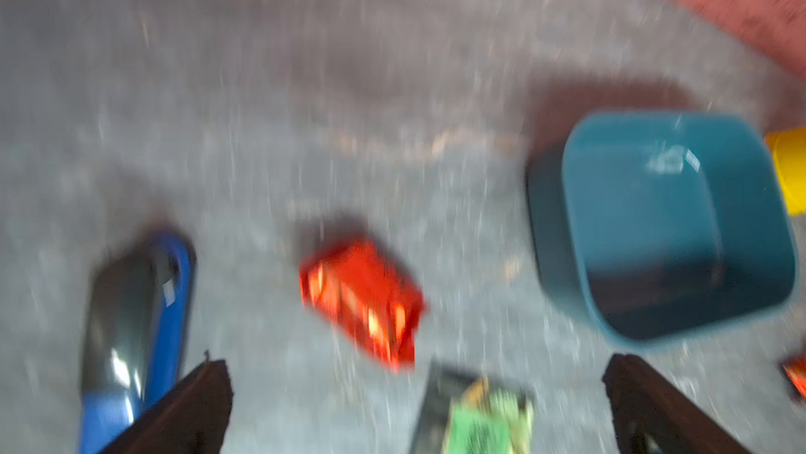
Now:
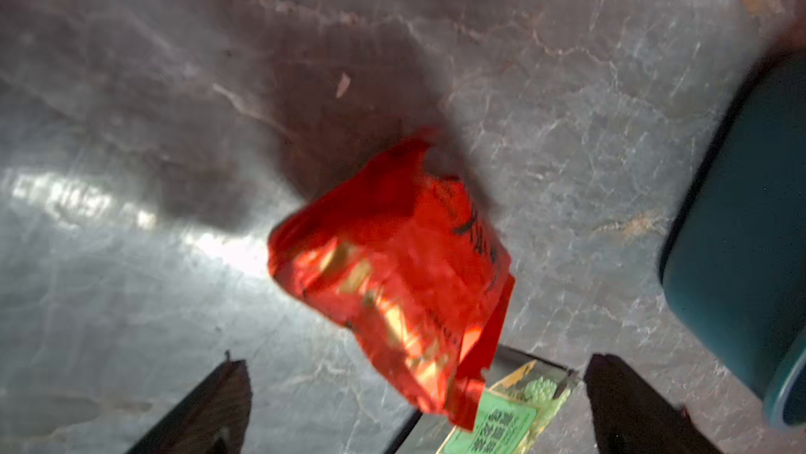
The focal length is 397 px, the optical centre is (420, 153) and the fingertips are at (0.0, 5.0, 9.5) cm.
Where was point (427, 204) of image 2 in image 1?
[355, 249]
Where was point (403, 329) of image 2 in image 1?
[357, 303]
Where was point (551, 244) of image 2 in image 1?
[457, 288]
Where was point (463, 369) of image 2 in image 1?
[400, 331]
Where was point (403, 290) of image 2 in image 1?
[353, 281]
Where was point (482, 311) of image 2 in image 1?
[399, 298]
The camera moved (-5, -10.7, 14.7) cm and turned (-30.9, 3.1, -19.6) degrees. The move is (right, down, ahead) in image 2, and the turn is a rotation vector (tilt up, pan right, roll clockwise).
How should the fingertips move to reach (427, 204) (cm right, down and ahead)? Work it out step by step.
Same point in image 1: (355, 249)
Lens distortion: small
With the camera's turn undone = (355, 249) rotated by (30.9, -3.1, 19.6) degrees = (338, 0)
Parallax in y = 0 - 204 = -204 px
Pixels from centre = 0 - 153 = -153 px
Depth = (focal length · move down - pixels from centre · move ahead) / parallax = (397 · (-10.7) - (-153) · 14.7) / (-204) = (-4247.9 - (-2249.1)) / (-204) = -1998.8 / (-204) = 9.8 cm
Right of the camera = (x - centre x) · depth / focal length = (427 - 420) · 9.8 / 397 = 0.2 cm
Down from the camera = (y - centre y) · depth / focal length = (204 - 153) · 9.8 / 397 = 1.3 cm
Offset = (right, down, depth) - fingertips = (0.2, 1.3, 9.8) - (0.0, 5.0, 9.5) = (0.2, -3.7, 0.3) cm
Between the fingers? no
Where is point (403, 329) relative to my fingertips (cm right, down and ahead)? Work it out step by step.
Same point in image 1: (357, 303)
Lens distortion: small
With the camera's turn undone = (357, 303) rotated by (30.9, -3.1, 19.6) degrees = (328, 53)
Parallax in y = 53 - 329 = -276 px
Pixels from centre = 53 - 153 = -100 px
Depth = (focal length · move down - pixels from centre · move ahead) / parallax = (397 · (-10.7) - (-100) · 14.7) / (-276) = (-4247.9 - (-1470)) / (-276) = -2777.9 / (-276) = 10.1 cm
Right of the camera ≈ -0.4 cm
Down from the camera ≈ 4.2 cm
Offset = (right, down, depth) - fingertips = (-0.4, 4.2, 10.1) - (0.0, 5.0, 9.5) = (-0.4, -0.8, 0.6) cm
Between the fingers? maybe
